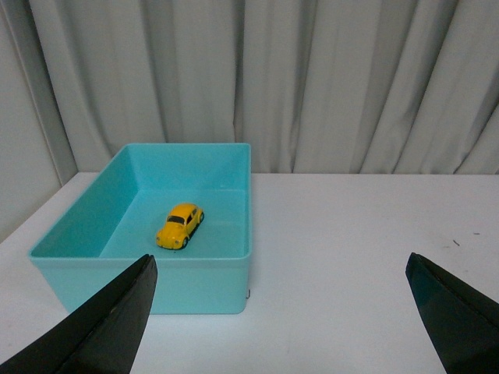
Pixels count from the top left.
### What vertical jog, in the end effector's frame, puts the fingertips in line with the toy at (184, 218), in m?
The gripper should go 0.199 m down.

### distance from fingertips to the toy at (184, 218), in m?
My estimate: 0.381 m.

